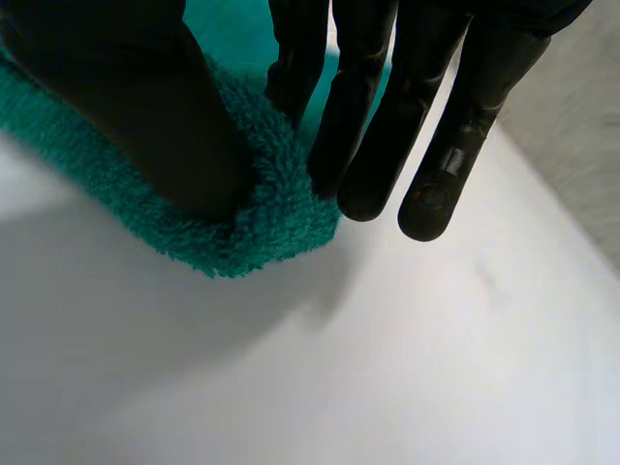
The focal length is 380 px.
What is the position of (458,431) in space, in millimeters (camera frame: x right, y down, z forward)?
(70, 93, 173)

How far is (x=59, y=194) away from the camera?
12.1 cm

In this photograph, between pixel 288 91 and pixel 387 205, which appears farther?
pixel 387 205

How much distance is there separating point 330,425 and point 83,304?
0.303 ft

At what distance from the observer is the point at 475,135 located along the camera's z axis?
0.382ft

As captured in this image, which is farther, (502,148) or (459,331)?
(502,148)

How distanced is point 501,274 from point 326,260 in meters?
0.175

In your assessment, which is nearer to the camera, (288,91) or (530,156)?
(288,91)

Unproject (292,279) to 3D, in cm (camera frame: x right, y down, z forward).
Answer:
(-0.6, 2.1, 16.0)

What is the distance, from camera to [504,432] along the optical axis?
192mm

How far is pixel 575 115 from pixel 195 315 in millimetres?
594

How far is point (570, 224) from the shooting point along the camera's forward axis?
1.728 ft

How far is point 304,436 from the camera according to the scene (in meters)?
0.130

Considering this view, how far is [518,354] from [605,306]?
0.262 meters

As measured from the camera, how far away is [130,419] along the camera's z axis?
10.3 centimetres

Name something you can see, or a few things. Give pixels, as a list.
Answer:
- green towel (262, 224)

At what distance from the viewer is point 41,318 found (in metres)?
0.102

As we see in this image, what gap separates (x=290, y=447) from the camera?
12.5cm
